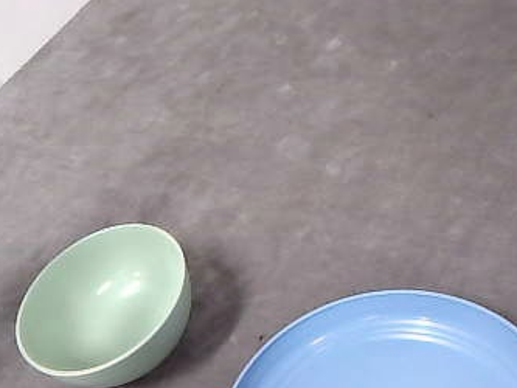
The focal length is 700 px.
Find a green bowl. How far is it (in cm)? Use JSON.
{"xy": [101, 314], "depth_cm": 56.5}
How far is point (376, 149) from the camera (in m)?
0.572
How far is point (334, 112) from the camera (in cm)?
62.1
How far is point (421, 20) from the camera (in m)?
0.659
